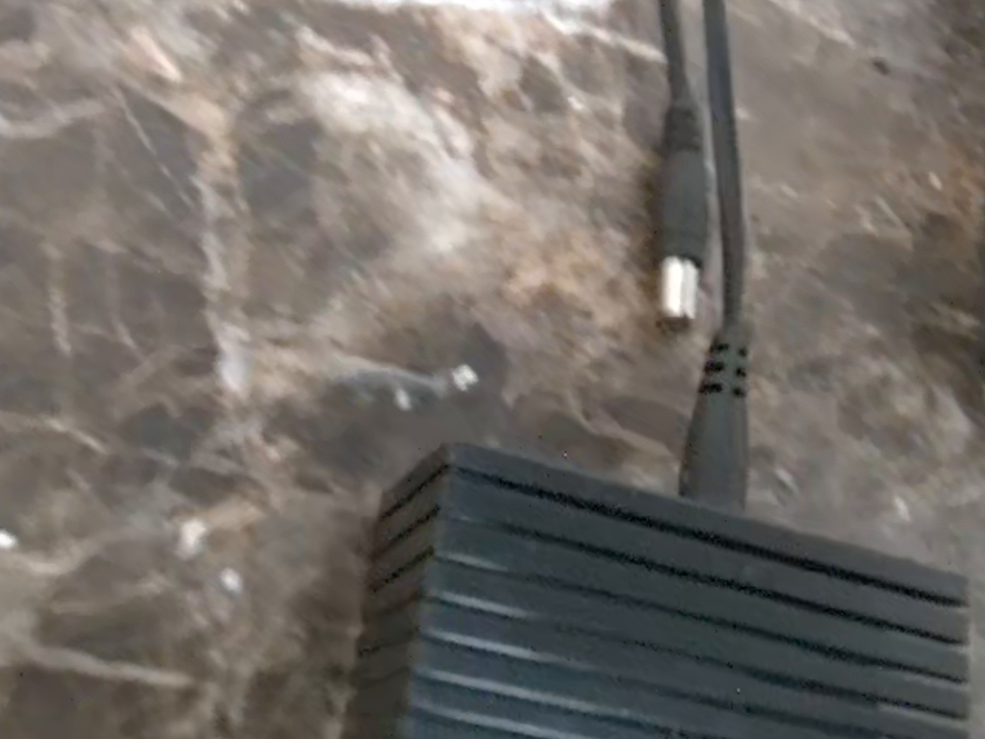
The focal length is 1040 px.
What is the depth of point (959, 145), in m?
0.187
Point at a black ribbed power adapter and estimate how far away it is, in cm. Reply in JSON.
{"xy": [653, 685], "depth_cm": 10.0}
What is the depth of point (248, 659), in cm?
11.9
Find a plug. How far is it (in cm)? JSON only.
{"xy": [684, 167], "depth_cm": 15.4}
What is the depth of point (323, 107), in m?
0.146
